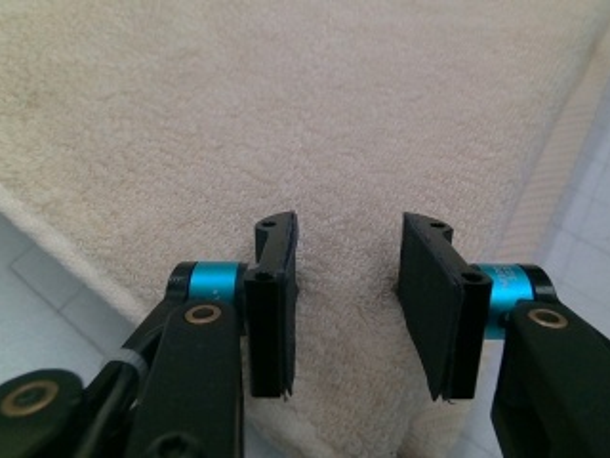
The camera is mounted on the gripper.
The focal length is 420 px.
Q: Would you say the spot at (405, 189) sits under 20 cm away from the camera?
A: Yep
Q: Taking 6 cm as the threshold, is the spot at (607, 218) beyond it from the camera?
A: Yep
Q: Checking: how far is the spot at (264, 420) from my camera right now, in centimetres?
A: It's about 8.2 cm away.
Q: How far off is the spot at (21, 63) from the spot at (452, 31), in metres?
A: My estimate is 0.148 m.
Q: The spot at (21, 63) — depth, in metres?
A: 0.121 m, roughly.
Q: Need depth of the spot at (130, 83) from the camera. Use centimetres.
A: It's about 12.6 cm away.
